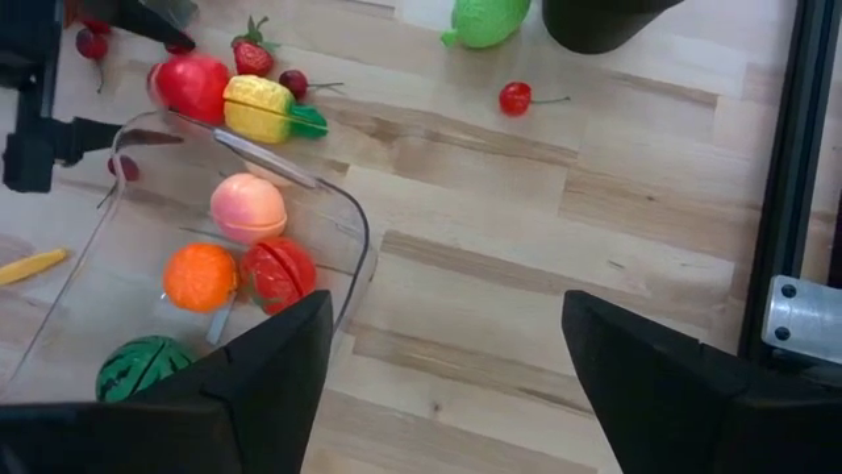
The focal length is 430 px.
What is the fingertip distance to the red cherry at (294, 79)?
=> It's 30.0 cm.
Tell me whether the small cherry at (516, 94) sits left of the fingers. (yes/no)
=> no
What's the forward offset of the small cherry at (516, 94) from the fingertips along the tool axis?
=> The small cherry at (516, 94): 25.5 cm.
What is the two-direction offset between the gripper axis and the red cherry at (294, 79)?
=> You'd move 11.2 cm to the left and 5.2 cm up.
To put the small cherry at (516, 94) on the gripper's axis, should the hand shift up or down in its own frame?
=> You'd move up.
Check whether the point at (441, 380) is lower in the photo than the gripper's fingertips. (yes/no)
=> Yes.
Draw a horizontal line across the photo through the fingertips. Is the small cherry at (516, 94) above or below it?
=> The small cherry at (516, 94) appears above the fingertips in the photo.
